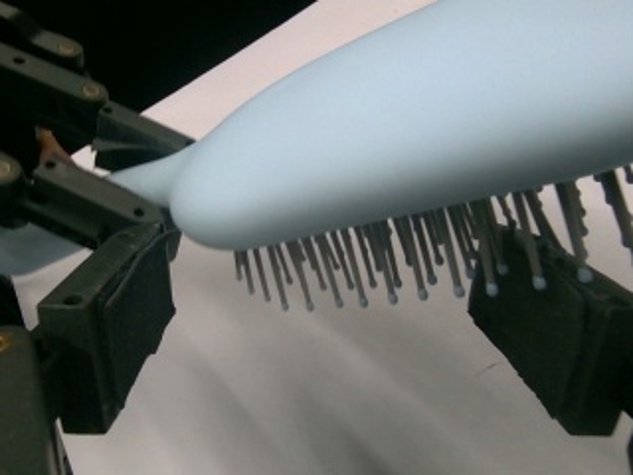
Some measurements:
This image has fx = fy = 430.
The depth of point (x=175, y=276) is 22.6 centimeters.
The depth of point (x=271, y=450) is 14.2 centimeters.
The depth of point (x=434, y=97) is 7.1 centimeters.
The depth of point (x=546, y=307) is 7.8 centimeters.
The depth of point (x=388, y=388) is 14.6 centimeters.
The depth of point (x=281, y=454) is 14.0 centimeters.
